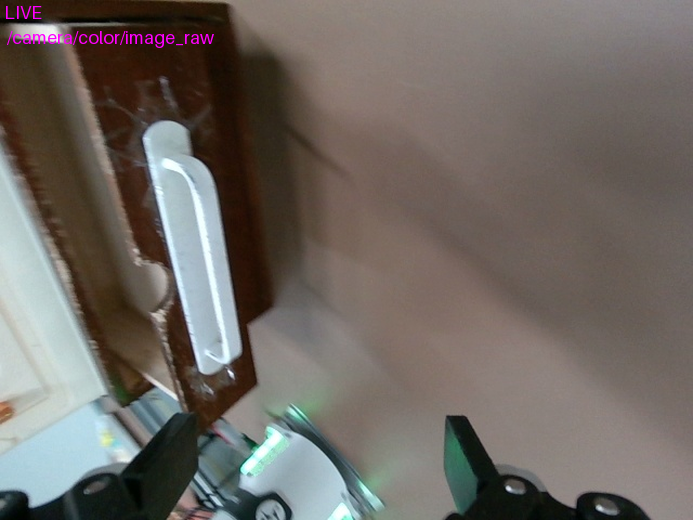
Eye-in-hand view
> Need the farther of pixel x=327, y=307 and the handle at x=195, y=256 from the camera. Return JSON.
{"estimate": "pixel x=327, y=307"}
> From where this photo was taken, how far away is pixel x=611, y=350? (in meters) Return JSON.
{"estimate_m": 0.309}
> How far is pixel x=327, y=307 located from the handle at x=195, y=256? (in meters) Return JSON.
{"estimate_m": 0.216}
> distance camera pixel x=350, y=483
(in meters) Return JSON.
{"estimate_m": 0.663}
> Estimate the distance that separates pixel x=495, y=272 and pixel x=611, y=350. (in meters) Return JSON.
{"estimate_m": 0.100}
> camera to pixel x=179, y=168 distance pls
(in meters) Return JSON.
{"estimate_m": 0.281}
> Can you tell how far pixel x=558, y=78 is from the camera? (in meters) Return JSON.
{"estimate_m": 0.255}
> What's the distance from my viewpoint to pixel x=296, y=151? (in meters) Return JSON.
{"estimate_m": 0.421}
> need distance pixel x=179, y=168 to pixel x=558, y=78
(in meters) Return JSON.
{"estimate_m": 0.248}
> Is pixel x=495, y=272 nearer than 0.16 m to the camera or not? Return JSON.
{"estimate": false}
